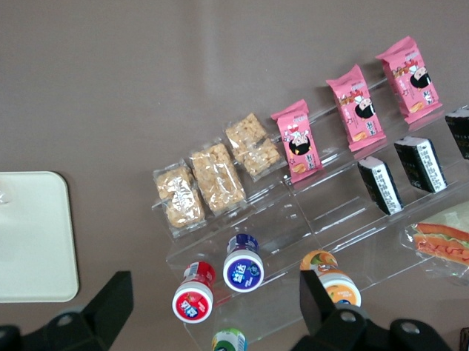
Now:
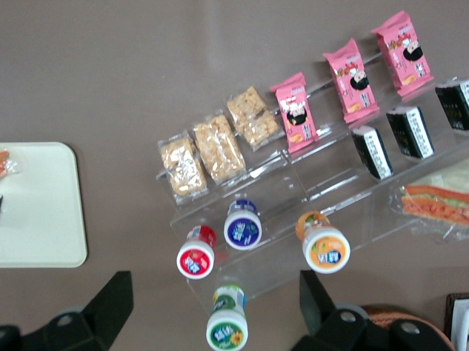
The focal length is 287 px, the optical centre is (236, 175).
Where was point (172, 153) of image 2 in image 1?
[168, 183]
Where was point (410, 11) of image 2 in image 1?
[416, 36]
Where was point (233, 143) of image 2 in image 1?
[232, 173]
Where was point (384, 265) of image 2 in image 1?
[392, 297]
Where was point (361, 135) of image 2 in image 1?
[369, 169]
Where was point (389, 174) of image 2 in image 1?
[399, 209]
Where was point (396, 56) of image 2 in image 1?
[402, 83]
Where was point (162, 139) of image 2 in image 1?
[158, 168]
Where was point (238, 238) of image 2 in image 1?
[239, 280]
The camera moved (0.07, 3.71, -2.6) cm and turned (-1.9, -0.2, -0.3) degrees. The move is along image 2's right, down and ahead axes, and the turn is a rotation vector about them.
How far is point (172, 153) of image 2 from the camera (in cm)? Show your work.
In image 1: (168, 183)
Lens distortion: small
Without the rotation = (168, 183) rotated by (1.9, 0.2, 0.3) degrees = (169, 173)
Shift in y = 173 − 153 = 20 px
Pixels from centre = 173 − 175 = -2 px
Depth = (focal length × move down − pixels from centre × move ahead) / shift = (287 × 3.71 − (-2) × (-2.6)) / 20 = (1064.77 − 5.2) / 20 = 1059.57 / 20 = 53.0 cm
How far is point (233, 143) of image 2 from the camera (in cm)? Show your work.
In image 1: (232, 173)
Lens distortion: small
Without the rotation = (232, 173) rotated by (1.9, 0.2, 0.3) degrees = (233, 163)
Shift in y = 163 − 143 = 20 px
Pixels from centre = 163 − 175 = -12 px
Depth = (focal length × move down − pixels from centre × move ahead) / shift = (287 × 3.71 − (-12) × (-2.6)) / 20 = (1064.77 − 31.2) / 20 = 1033.57 / 20 = 51.7 cm
